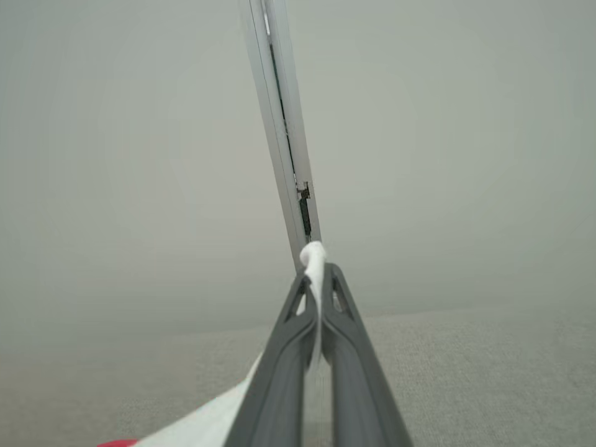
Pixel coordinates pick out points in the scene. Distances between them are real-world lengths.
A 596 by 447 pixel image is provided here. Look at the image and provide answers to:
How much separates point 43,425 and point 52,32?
636 millimetres

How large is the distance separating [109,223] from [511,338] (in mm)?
741

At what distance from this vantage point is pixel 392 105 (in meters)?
0.540

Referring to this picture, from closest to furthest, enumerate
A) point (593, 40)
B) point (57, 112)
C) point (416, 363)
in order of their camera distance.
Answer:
point (416, 363) → point (593, 40) → point (57, 112)

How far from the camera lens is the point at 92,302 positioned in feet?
2.414

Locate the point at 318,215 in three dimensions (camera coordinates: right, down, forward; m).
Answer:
(0.042, -0.016, 0.626)

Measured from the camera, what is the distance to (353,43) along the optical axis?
518 millimetres

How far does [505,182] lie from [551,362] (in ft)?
1.269

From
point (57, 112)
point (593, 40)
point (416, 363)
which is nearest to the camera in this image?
point (416, 363)

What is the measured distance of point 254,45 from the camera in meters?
0.539

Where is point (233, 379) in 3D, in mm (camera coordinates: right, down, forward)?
(-68, 164, 311)

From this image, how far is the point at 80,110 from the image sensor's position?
60.8 cm

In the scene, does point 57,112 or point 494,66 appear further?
point 57,112

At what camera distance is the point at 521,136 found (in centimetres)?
52.1

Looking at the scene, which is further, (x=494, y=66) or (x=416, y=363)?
(x=494, y=66)

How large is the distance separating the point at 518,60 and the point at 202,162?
57.9 centimetres

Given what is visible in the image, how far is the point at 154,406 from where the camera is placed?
29.6cm

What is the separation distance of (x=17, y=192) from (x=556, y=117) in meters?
1.068

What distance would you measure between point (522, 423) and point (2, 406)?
0.549 meters

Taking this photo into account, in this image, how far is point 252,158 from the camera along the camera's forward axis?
0.599 meters

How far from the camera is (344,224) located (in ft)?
2.044

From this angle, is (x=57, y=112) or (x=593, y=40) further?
(x=57, y=112)

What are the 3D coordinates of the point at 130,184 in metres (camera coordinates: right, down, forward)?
(-0.338, -0.078, 0.642)
